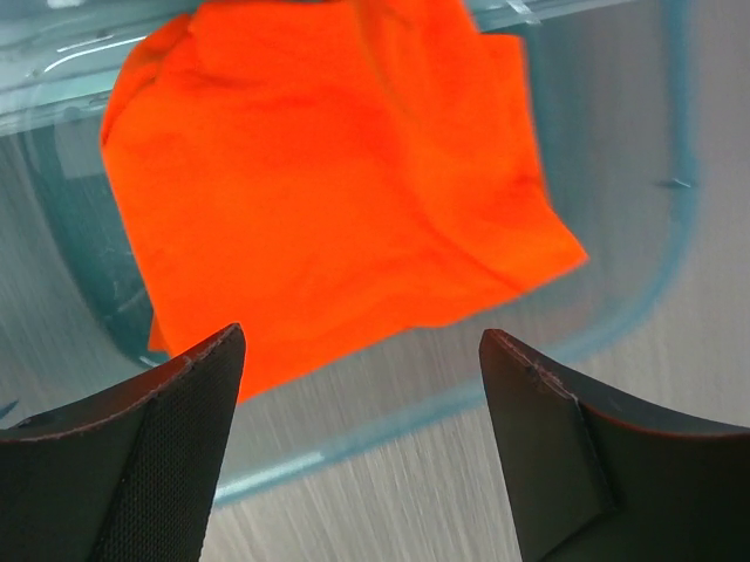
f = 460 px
### Does the orange cloth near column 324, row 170 sit on the left-hand side of the gripper in this picture? Return a boolean.
True

### Measured only along the gripper's pointing direction, how far away from the fingertips is the orange cloth?
About 12.1 centimetres

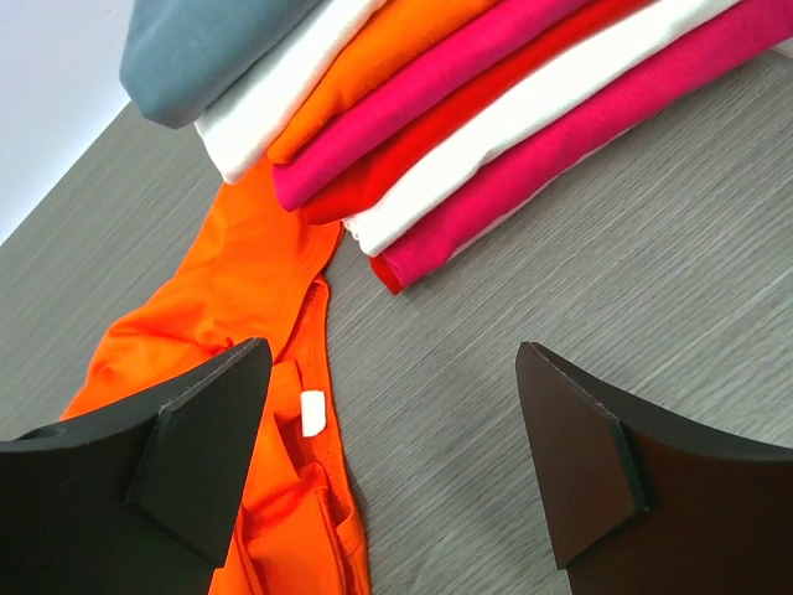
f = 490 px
### Does the cloth near column 238, row 127 sit on the left-hand side of the gripper in this picture? Return a boolean.
True

### Measured only along the gripper's pointing direction, how far away from the fingertips is the orange fabric near column 405, row 27?
About 12.5 centimetres

